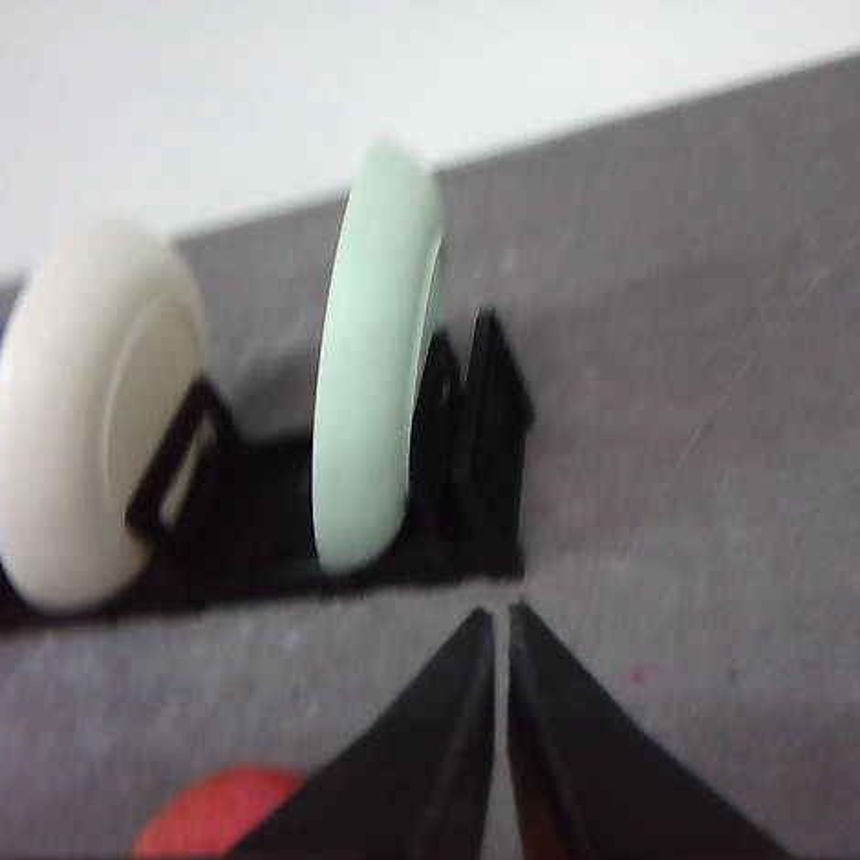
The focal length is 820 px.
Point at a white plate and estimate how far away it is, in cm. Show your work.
Position in the image: (103, 352)
Endpoints: (28, 600), (142, 231)
Span in the image = √((142 − 28)² + (600 − 231)²) = 386 px
True span ≈ 17.5 cm
Distance = focal length × true span / span in the image = 820 × 17.5 / 386 = 37.2 cm
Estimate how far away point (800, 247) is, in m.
0.503
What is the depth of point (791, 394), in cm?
42.2
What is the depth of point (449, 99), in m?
0.721
